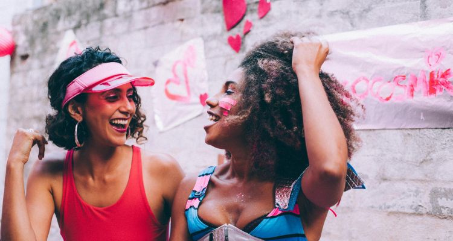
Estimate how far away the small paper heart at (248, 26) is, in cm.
412.9
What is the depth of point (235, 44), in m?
4.227
